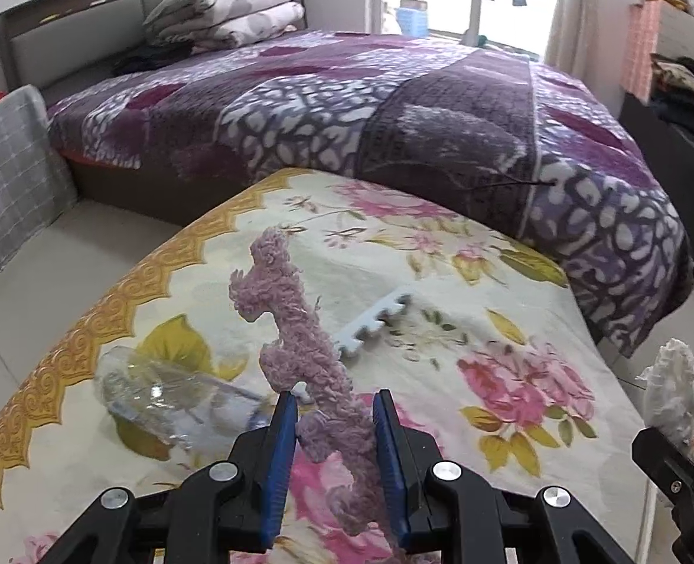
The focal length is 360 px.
As far as I can tell, the plastic bottle located at (165, 401) is 26.9 centimetres from the camera.
Looking through the camera, the cream floral cloth located at (490, 348) is about 32.2 centimetres away.
Straight-line distance, point (221, 375) to the plastic bottle located at (165, 401): 5.6 centimetres.
